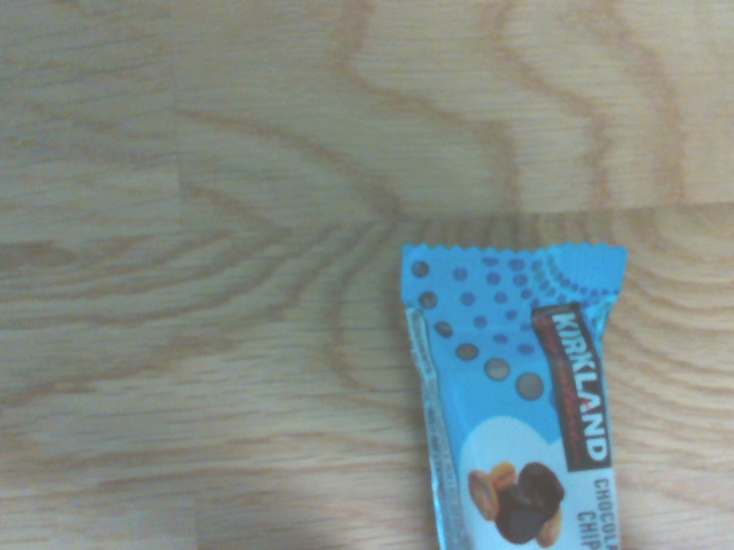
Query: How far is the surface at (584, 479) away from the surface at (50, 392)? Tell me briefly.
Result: Estimated: 0.097 meters.
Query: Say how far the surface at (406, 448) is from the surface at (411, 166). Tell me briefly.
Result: Roughly 0.056 meters.
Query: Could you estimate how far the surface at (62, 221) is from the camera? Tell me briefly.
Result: It's roughly 0.156 meters from the lens.
